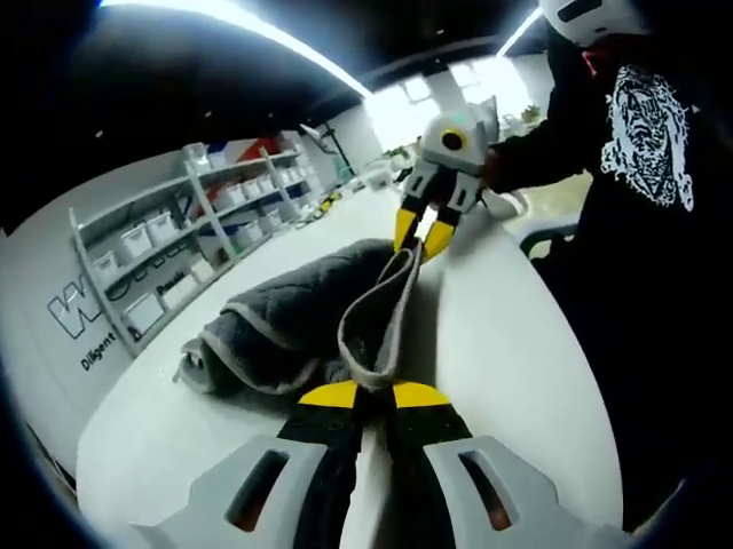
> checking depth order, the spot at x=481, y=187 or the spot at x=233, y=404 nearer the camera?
Comparing the spot at x=481, y=187 and the spot at x=233, y=404, the smaller distance from the camera belongs to the spot at x=233, y=404.
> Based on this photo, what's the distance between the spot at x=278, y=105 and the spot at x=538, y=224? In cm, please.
The distance of the spot at x=278, y=105 from the spot at x=538, y=224 is about 472.0 cm.
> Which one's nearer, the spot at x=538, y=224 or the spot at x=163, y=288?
The nearer to the camera, of the spot at x=538, y=224 and the spot at x=163, y=288, is the spot at x=538, y=224.
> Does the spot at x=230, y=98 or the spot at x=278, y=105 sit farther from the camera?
Of the spot at x=230, y=98 and the spot at x=278, y=105, the more remote from the camera is the spot at x=278, y=105.
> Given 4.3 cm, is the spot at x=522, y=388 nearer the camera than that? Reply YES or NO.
NO
